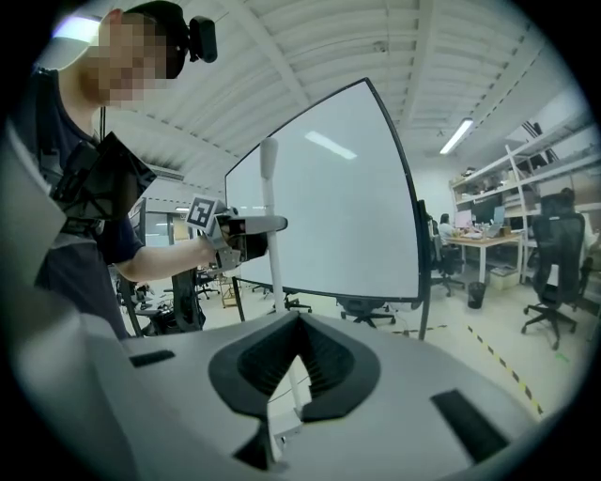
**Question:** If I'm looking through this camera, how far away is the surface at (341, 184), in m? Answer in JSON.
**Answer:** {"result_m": 0.51}

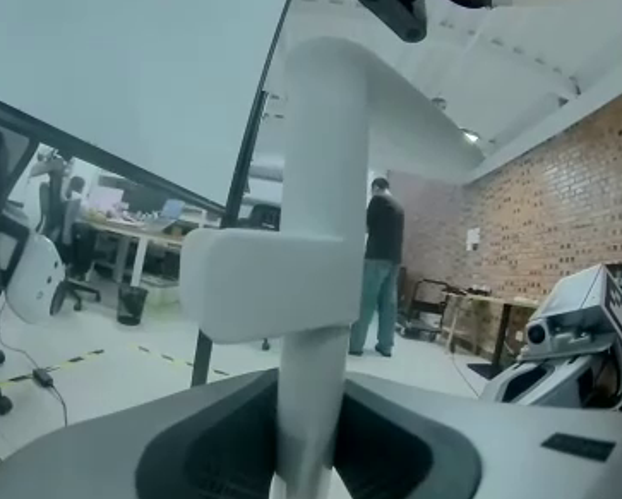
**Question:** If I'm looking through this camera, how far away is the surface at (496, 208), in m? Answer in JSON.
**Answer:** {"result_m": 3.05}

